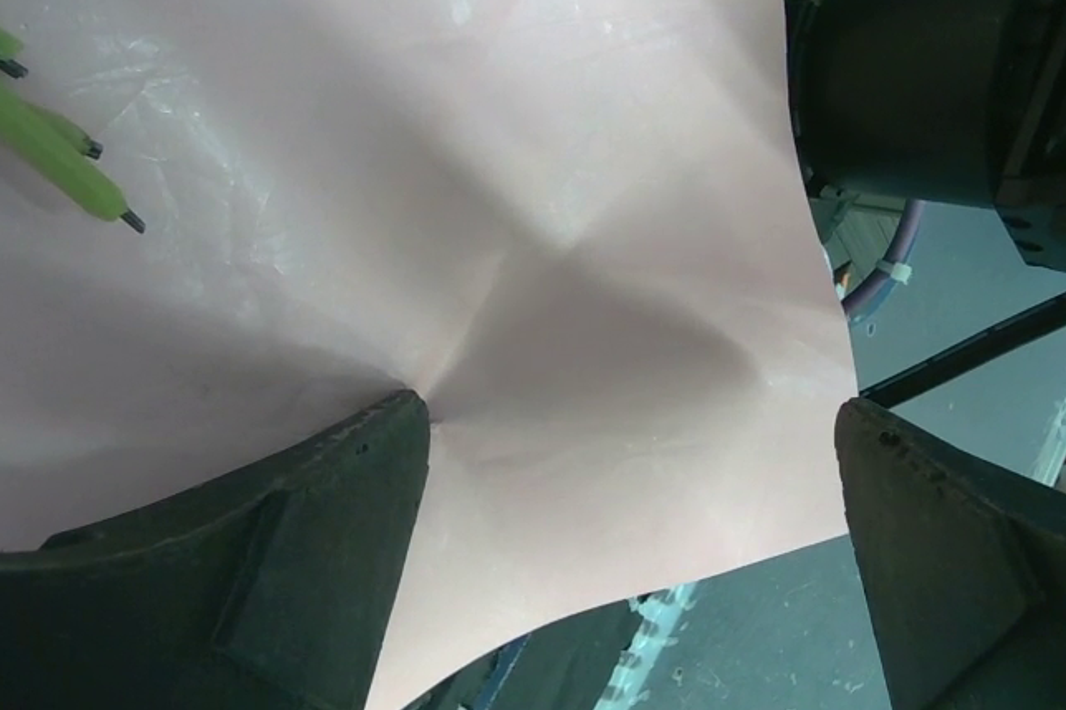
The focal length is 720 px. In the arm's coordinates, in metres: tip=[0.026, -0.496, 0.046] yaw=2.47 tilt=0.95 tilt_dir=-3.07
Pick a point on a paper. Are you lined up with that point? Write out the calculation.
Paper: at (436, 119)
Going straight down, the gripper lands at: (541, 374)
Offset right in the picture: about -0.024 m
Offset up in the picture: about 0.058 m
Picture right, in the arm's axes = (cos(yaw), sin(yaw)) = (cos(2.47), sin(2.47)) = (-0.783, 0.622)
Picture up, in the arm's axes = (-sin(yaw), cos(yaw)) = (-0.622, -0.783)
Move = offset right * picture right + offset up * picture up = -0.024 * (-0.783, 0.622) + 0.058 * (-0.622, -0.783) = (-0.017, -0.060) m
New position = tip + move = (0.026, -0.496) + (-0.017, -0.060) = (0.009, -0.556) m
Distance to move = sqrt((-0.017)^2 + (-0.060)^2) = 0.062 m
Lined up (within 0.02 m)? 0.062 >= 0.02, so no
